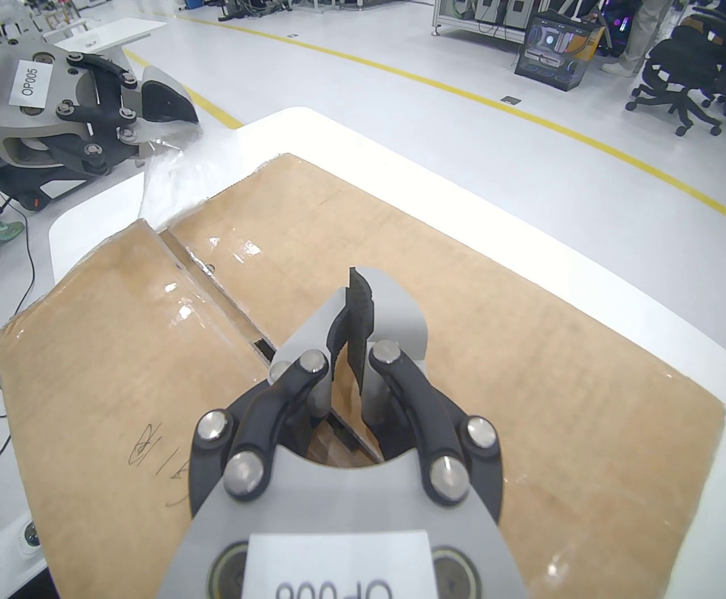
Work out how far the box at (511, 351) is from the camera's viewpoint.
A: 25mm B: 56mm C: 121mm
C
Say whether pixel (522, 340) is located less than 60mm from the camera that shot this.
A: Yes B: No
B
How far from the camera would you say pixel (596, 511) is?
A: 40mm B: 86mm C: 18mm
B
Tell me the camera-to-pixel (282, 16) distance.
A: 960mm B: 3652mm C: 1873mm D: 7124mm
B
